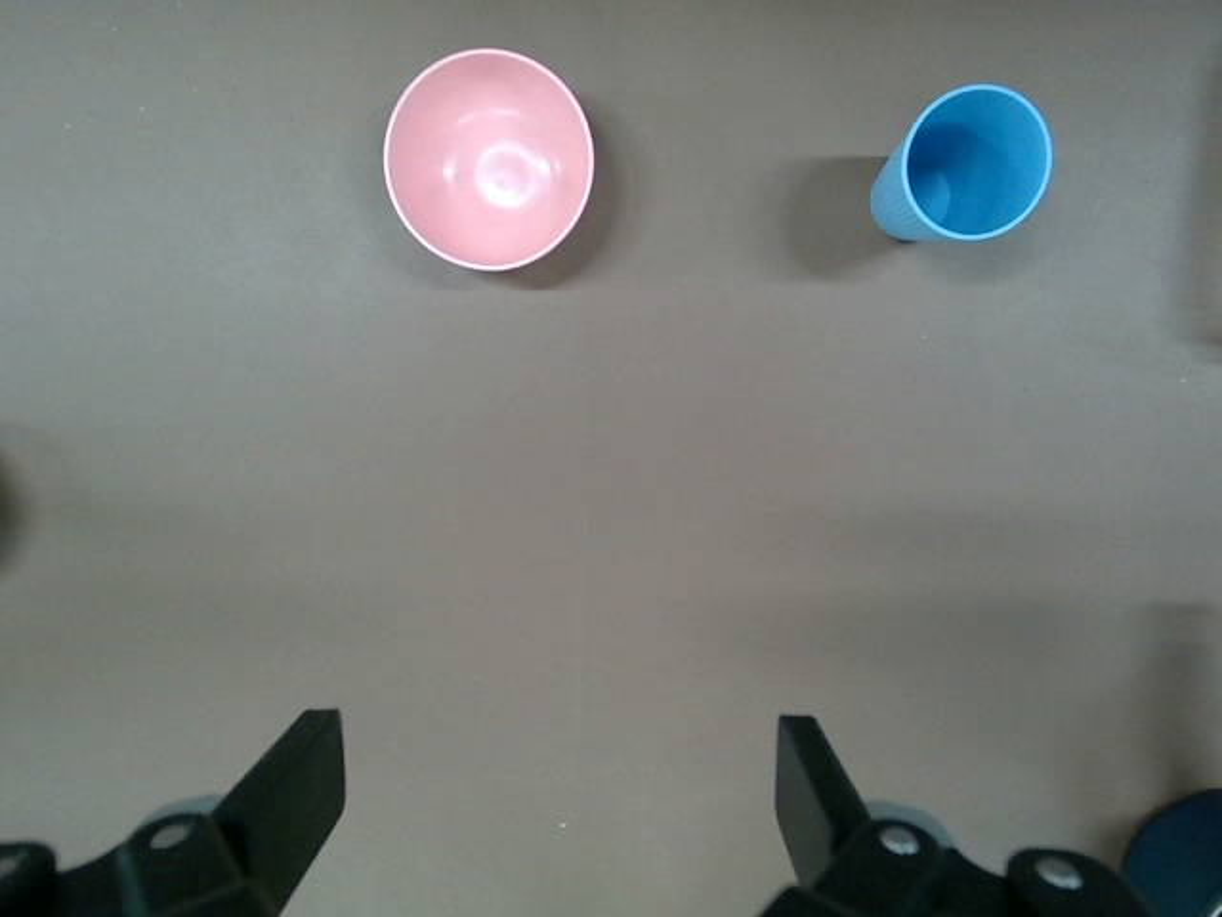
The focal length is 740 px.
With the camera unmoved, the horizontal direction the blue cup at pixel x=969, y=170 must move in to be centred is left.
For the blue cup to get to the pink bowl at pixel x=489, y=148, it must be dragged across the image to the left.
